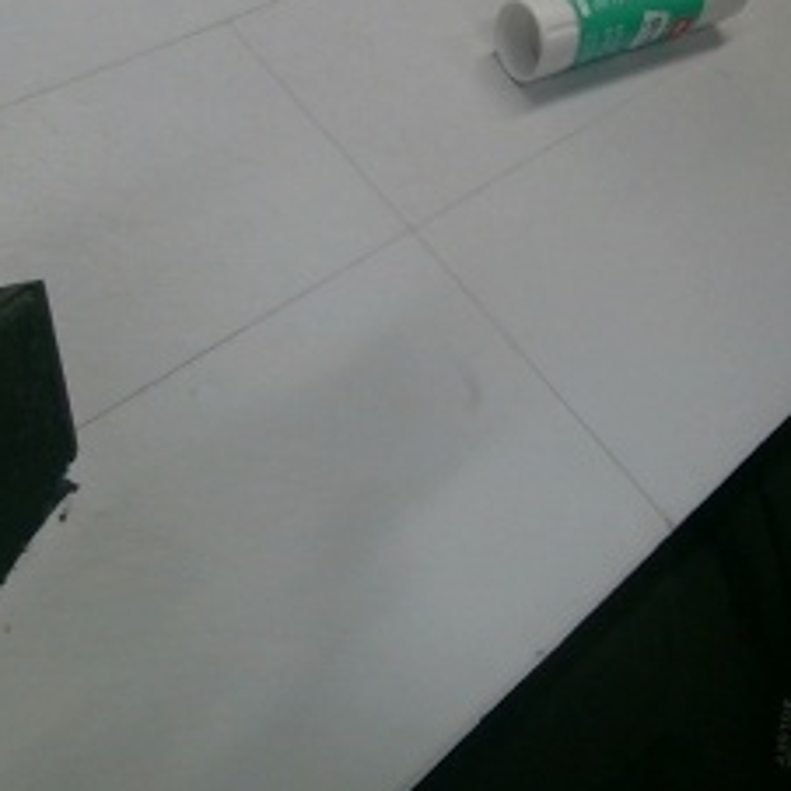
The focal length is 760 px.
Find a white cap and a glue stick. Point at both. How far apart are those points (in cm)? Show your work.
White cap: pixel (537, 19), depth ≈ 23.1 cm
Glue stick: pixel (596, 19), depth ≈ 23.8 cm
Gap in the image plane ≈ 2.1 cm
Depth gap = 23.8 − 23.1 = 0.7 cm
Total distance = √(gap in the image plane² + depth gap²) = √(2.1² + 0.7²) = 2.2 cm
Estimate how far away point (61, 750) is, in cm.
14.9
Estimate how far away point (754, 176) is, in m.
0.255
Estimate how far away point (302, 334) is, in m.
0.197
